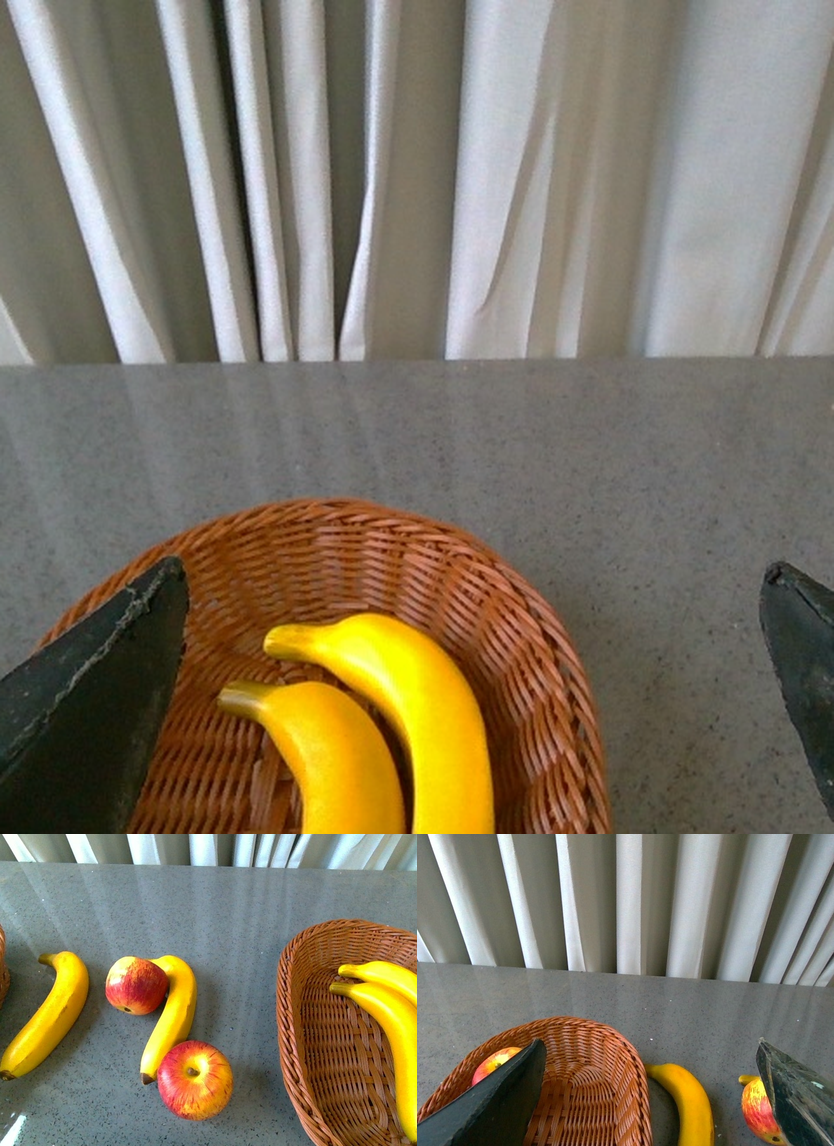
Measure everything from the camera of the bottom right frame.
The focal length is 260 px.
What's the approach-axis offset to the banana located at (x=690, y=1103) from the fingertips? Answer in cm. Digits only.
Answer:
13.2
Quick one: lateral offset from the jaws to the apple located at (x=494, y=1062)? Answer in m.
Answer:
left by 0.164
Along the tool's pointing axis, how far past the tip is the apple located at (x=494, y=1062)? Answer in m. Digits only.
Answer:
0.148
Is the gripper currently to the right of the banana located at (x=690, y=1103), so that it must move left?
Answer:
No
